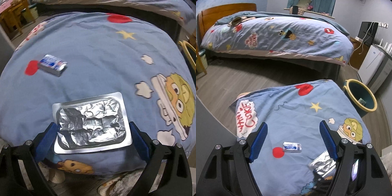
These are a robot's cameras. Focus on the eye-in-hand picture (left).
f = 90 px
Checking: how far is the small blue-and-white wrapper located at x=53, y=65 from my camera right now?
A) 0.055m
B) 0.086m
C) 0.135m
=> C)
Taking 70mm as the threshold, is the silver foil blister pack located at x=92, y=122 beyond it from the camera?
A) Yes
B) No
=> A)
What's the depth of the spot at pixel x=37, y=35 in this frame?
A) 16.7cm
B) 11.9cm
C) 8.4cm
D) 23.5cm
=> A)
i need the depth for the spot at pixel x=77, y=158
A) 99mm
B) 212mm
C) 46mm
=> A)
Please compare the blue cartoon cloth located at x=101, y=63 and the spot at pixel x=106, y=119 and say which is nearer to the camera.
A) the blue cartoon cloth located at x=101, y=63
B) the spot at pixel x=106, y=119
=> B)
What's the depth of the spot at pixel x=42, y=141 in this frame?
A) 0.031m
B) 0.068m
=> B)
